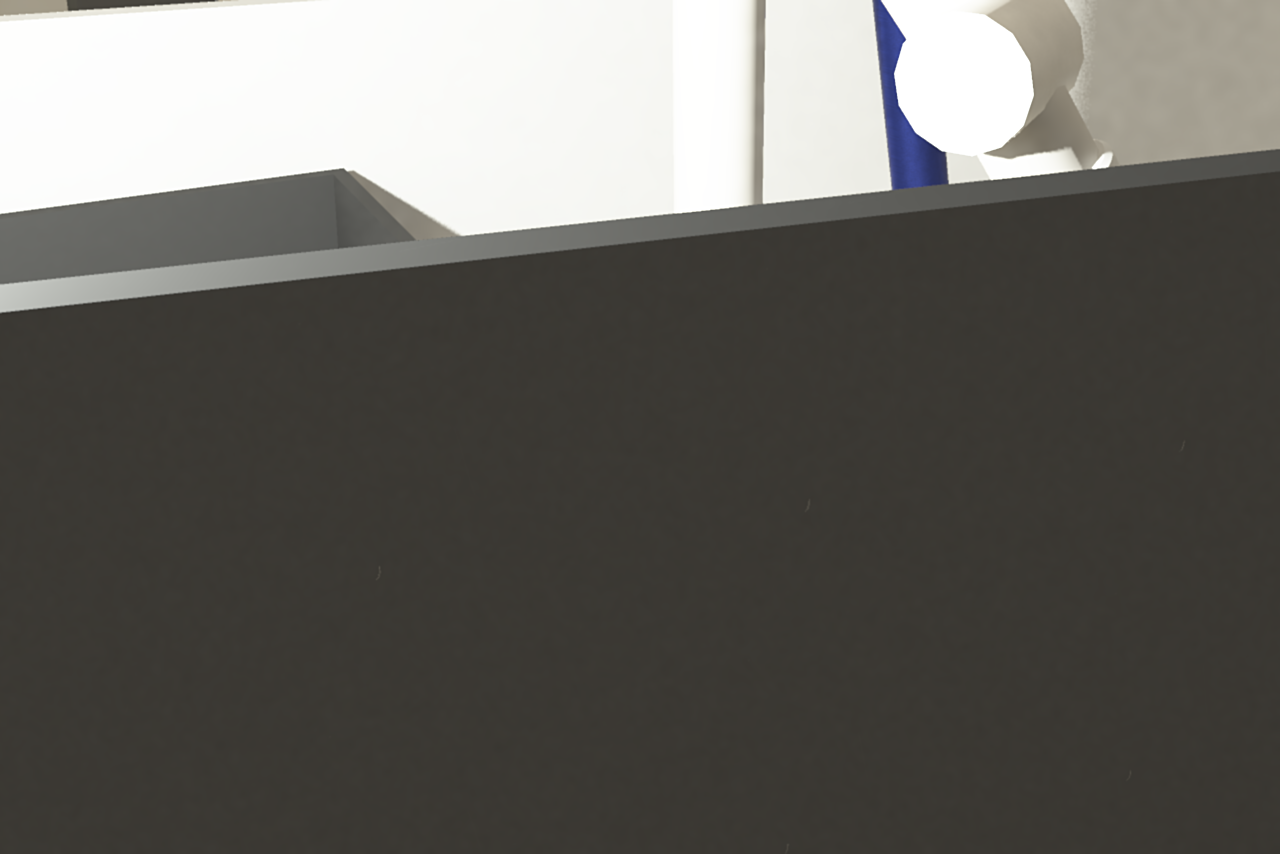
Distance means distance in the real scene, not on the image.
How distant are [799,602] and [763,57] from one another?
1.919ft

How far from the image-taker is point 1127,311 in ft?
2.04

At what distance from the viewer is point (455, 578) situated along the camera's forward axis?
22.93 inches

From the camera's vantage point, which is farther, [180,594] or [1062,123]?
[1062,123]

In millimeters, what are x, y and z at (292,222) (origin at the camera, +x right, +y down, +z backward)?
(-289, -170, -1562)

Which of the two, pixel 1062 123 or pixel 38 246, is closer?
pixel 1062 123

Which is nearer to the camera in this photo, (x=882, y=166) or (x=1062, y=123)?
(x=1062, y=123)

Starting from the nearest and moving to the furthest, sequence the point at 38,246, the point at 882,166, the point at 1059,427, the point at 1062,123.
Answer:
the point at 1059,427
the point at 1062,123
the point at 38,246
the point at 882,166

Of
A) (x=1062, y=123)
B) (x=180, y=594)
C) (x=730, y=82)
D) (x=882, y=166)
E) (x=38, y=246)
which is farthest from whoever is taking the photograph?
(x=882, y=166)

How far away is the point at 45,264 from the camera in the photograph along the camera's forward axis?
148.7 cm

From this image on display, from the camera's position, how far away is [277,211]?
1.55 m

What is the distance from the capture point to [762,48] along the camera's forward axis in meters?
1.14

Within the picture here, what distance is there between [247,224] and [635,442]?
103.0 centimetres

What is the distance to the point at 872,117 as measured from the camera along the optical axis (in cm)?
174.8

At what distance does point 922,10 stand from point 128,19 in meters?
0.78

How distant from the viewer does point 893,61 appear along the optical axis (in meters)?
1.25

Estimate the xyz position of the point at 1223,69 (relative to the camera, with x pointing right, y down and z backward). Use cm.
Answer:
(57.6, -35.3, -185.2)

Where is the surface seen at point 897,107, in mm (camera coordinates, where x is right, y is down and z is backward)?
(174, -216, -1266)

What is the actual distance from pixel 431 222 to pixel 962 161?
0.52 m

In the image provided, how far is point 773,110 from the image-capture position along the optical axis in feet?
5.62

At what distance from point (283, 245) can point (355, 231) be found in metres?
0.08

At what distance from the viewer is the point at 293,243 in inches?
61.83

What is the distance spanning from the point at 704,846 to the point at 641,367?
0.632ft
